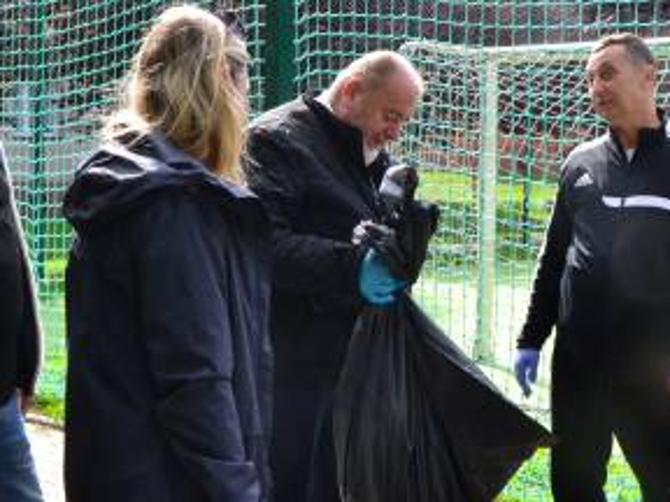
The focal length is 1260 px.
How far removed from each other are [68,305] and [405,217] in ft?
4.17

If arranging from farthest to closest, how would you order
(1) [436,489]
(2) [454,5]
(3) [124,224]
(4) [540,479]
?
(2) [454,5]
(4) [540,479]
(1) [436,489]
(3) [124,224]

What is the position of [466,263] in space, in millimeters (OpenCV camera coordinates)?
(986, 96, 9369)

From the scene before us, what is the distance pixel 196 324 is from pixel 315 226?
1493 mm

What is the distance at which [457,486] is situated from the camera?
3554mm

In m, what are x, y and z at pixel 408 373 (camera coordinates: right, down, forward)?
(0.21, 0.35, 3.57)

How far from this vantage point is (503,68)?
9.08 meters

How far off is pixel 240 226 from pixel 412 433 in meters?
1.33

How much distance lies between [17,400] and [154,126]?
3.72ft

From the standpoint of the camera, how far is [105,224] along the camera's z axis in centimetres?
231

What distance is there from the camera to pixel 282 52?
511 centimetres

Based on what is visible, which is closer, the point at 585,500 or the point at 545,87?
the point at 585,500

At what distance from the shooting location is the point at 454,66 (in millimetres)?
8923

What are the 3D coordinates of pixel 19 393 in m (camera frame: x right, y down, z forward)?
(-0.81, 0.37, 3.30)

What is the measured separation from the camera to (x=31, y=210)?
8.35 meters

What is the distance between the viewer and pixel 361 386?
11.7 feet

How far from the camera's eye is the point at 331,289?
352 centimetres

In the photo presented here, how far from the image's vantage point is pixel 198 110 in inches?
96.1

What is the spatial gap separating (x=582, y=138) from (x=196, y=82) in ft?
20.4

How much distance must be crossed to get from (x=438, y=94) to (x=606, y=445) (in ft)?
17.9

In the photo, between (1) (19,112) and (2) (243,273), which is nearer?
(2) (243,273)

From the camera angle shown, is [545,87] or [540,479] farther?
[545,87]

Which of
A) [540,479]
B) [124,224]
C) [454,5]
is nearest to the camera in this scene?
[124,224]
